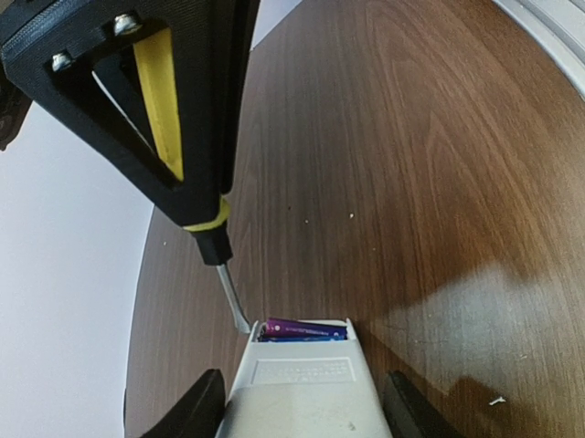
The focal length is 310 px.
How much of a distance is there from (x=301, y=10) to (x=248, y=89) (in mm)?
164

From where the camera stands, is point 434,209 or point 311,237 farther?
point 311,237

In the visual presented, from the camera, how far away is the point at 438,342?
0.413 feet

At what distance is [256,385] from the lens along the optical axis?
3.91 inches

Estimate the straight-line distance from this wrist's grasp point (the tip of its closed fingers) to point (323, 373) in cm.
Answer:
1.5

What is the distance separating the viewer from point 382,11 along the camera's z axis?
24.3 centimetres

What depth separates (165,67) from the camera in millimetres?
68

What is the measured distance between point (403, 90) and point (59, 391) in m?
0.703

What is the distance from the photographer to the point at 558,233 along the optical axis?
98 mm

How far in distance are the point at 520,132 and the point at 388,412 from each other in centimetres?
14.0

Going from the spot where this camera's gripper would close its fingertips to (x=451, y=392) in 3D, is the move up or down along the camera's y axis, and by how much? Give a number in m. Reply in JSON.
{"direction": "down", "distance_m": 0.020}

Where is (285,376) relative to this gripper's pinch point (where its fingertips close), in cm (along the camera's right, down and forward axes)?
(-0.7, 0.2, 1.2)

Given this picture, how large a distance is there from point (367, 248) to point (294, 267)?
0.064 metres

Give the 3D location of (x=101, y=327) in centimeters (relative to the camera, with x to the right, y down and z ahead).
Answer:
(-40.5, 20.1, 51.4)

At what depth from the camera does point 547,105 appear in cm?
11.2

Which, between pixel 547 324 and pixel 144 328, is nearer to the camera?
pixel 547 324

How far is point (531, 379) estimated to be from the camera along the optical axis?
0.290 feet

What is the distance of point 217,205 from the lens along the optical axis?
0.094 meters

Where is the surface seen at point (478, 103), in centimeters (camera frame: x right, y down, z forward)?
(10.1, -7.1, 14.5)

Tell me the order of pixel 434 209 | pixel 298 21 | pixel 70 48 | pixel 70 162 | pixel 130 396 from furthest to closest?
pixel 70 162 → pixel 130 396 → pixel 298 21 → pixel 434 209 → pixel 70 48

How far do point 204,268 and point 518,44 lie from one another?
0.354 m

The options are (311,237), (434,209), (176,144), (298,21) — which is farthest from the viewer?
(298,21)

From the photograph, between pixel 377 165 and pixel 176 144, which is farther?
pixel 377 165

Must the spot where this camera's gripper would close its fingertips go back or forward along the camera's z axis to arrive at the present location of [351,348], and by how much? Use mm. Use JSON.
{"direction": "forward", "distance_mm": 33}

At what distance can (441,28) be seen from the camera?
18.1 centimetres

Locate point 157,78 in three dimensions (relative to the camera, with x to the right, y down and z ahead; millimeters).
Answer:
(-38, -40, 70)

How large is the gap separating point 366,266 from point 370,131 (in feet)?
0.317
